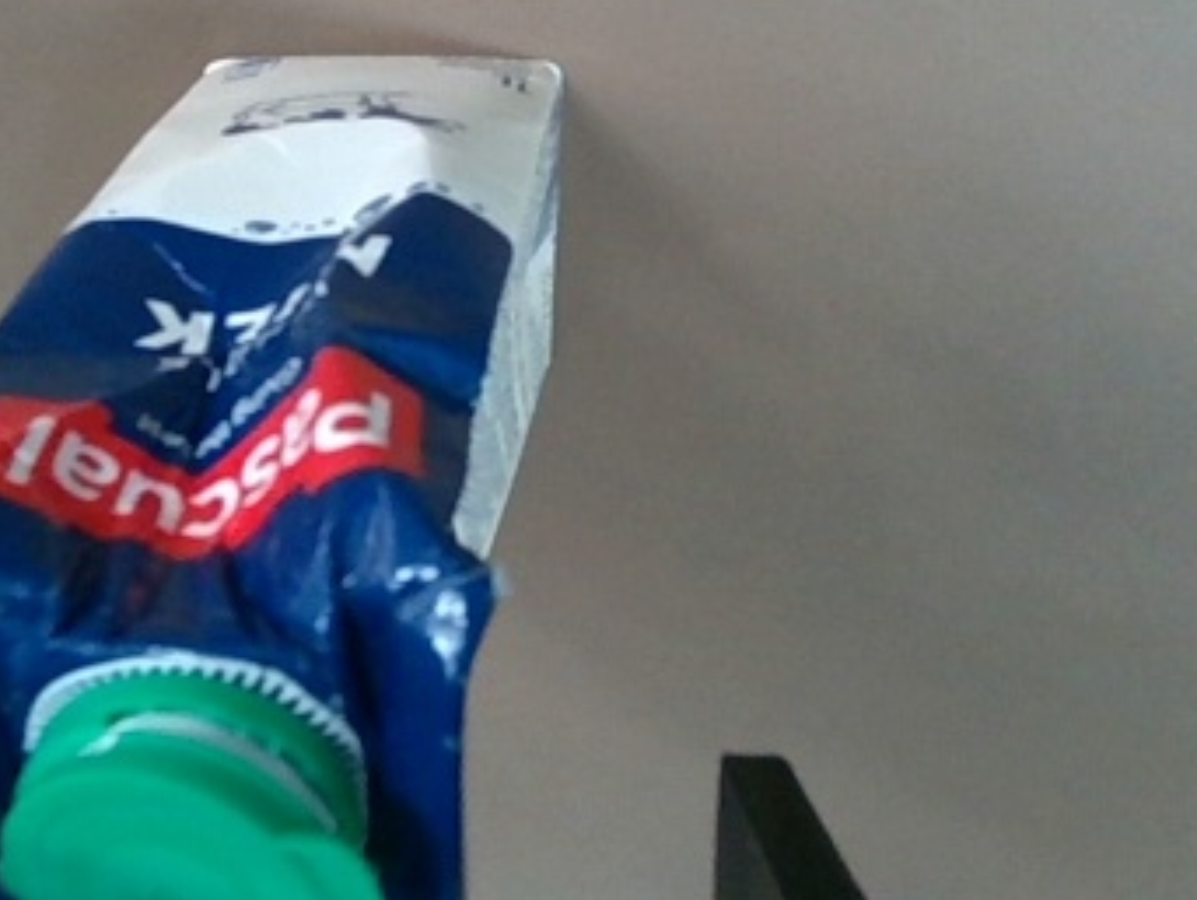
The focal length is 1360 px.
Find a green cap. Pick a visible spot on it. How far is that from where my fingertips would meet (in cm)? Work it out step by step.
Where the fingertips would meet: pixel (332, 786), depth ≈ 16.4 cm
Green cap: pixel (183, 831), depth ≈ 10.8 cm
Ahead = object depth - fingertip depth = 10.8 - 16.4 = -5.6 cm
Right of the fingertips ≈ -0.8 cm
Down from the fingertips ≈ -1.7 cm
Total distance = √(ahead² + right² + down²) = √((-5.6)² + (-0.8)² + (-1.7)²) = 5.9 cm
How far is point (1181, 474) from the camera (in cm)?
30.1
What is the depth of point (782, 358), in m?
0.30
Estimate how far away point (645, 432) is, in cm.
30.9
